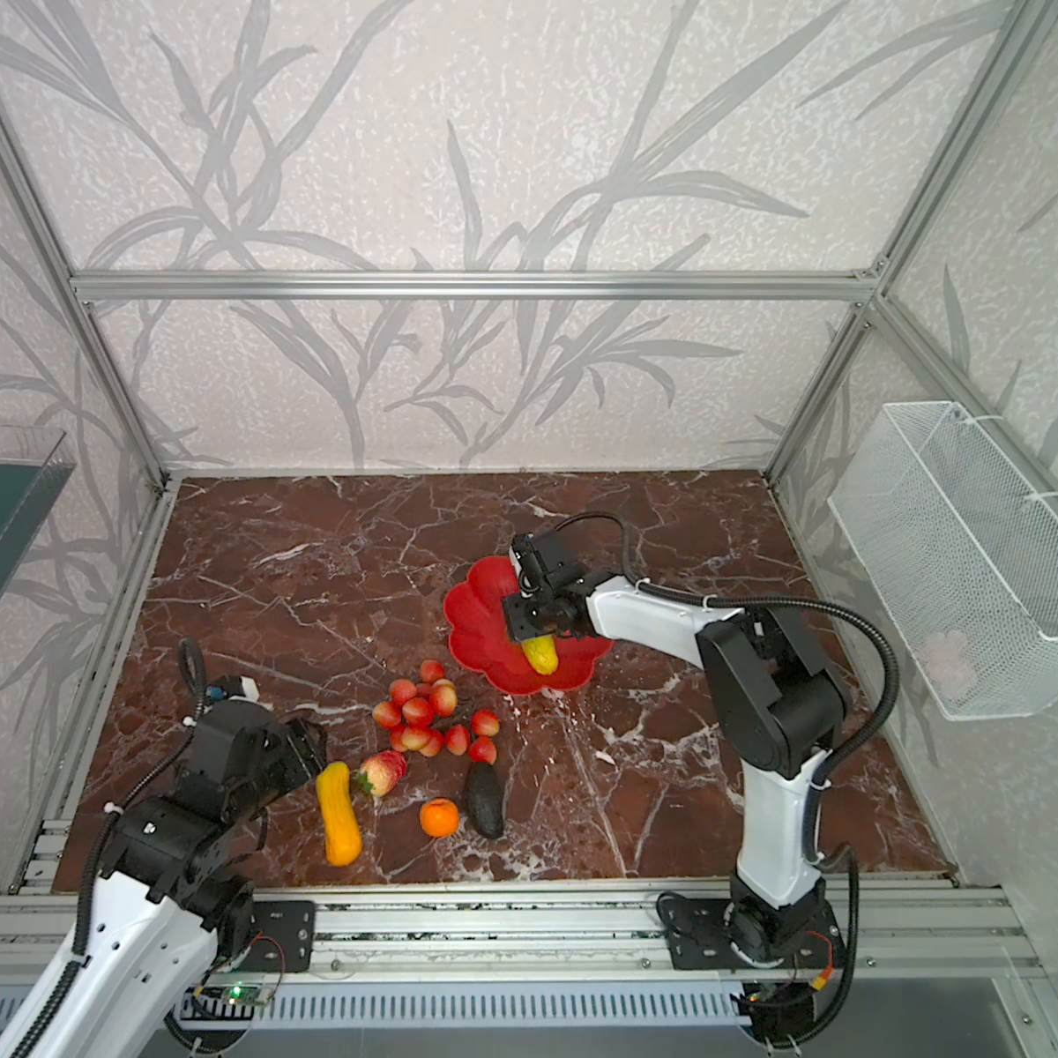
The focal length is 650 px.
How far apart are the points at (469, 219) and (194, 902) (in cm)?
89.9
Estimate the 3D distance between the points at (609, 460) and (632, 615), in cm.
65.0
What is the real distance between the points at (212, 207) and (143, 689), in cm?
69.4
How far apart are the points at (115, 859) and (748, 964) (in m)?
0.684
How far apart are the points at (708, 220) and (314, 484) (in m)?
0.778
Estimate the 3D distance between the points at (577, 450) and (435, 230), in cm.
50.3
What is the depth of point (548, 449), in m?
1.243
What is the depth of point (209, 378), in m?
1.118
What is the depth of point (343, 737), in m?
0.913
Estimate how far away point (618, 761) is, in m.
0.892
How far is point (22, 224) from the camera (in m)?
0.869
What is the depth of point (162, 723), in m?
0.928
